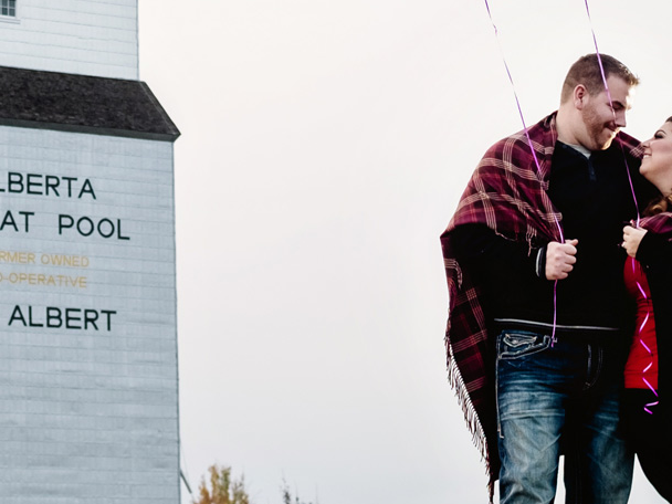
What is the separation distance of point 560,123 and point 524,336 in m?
1.02

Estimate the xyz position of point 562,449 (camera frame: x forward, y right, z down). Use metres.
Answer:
(6.79, 0.93, 0.82)

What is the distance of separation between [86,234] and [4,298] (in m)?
2.10

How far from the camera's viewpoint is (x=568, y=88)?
23.2 ft

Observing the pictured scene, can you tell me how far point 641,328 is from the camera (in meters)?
6.75

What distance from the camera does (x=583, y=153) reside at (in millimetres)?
6982

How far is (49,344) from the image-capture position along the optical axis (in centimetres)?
2928

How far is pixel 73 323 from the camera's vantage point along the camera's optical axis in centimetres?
2965

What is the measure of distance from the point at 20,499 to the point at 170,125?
8015 mm

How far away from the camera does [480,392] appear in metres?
6.86

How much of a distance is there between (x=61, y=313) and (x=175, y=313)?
93.4 inches

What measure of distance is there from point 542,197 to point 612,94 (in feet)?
1.82

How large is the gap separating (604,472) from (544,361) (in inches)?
21.4

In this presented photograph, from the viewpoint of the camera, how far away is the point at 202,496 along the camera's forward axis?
202ft

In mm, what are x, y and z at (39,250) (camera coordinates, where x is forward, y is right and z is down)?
(29507, -5527, -27)

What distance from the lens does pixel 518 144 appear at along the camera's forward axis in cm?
696

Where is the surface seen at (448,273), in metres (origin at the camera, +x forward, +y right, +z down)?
(6.91, 0.48, 0.09)

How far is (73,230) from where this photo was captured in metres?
30.0
